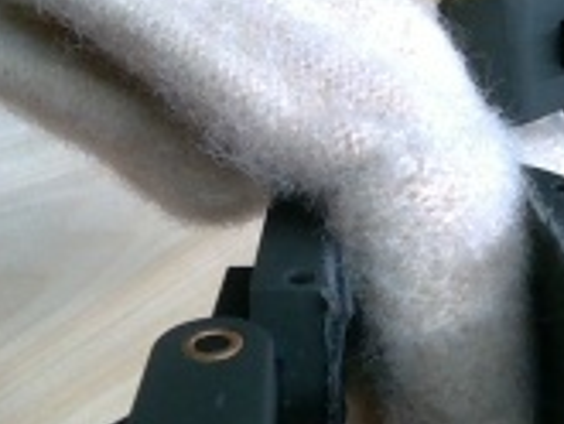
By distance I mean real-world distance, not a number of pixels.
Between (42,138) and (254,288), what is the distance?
0.257 m

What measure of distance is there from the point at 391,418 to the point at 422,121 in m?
0.036

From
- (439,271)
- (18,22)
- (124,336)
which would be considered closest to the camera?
(439,271)

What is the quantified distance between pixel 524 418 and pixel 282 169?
0.135 ft

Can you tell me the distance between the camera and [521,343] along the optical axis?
0.085 metres

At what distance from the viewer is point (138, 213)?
0.322m

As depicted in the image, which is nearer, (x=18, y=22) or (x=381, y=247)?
(x=381, y=247)

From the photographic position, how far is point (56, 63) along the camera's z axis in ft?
0.377

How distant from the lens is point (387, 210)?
8.4cm

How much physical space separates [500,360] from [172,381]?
0.039m

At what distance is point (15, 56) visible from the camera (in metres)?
0.115

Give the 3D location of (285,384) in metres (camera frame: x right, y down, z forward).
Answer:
(0.001, 0.018, 0.078)

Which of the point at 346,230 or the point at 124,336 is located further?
the point at 124,336

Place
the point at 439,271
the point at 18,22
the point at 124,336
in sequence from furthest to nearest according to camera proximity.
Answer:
the point at 124,336 > the point at 18,22 > the point at 439,271

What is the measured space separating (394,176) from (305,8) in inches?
0.87

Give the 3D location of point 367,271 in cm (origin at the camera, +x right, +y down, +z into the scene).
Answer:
(1.0, 0.7, 8.5)

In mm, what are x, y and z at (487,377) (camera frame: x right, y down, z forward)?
(24, 19, 84)

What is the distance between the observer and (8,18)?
11.6 centimetres

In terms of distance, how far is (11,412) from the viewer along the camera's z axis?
26.2 centimetres

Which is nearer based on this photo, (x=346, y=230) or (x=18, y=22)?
(x=346, y=230)

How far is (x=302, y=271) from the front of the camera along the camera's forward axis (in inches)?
3.08

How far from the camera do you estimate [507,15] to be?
4.52 inches

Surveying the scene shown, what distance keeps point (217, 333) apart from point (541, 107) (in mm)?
79
